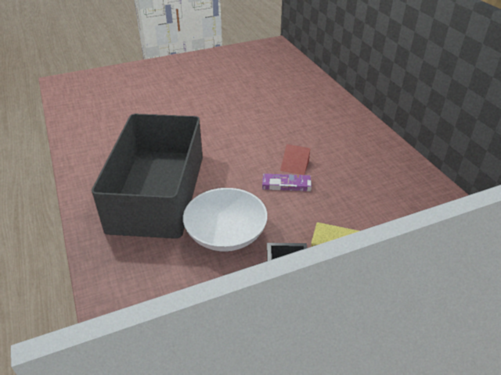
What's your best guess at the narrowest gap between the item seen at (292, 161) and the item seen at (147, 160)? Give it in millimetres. 181 millimeters.
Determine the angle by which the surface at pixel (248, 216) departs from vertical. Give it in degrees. 52°.
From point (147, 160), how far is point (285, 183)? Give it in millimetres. 326 millimeters.
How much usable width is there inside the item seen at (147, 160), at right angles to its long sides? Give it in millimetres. 150 millimeters.
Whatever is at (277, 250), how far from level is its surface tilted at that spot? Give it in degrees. 90°.
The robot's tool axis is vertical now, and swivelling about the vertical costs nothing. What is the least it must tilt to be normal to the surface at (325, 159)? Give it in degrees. 0°.
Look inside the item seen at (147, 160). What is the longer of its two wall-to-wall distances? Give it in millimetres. 265 millimeters.
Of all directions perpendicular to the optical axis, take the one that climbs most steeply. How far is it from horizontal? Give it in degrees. 49°.
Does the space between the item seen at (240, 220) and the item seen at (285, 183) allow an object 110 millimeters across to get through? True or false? False.
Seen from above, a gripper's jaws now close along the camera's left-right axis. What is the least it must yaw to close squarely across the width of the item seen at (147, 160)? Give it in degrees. 5°.
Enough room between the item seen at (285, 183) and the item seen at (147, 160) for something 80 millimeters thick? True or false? True.
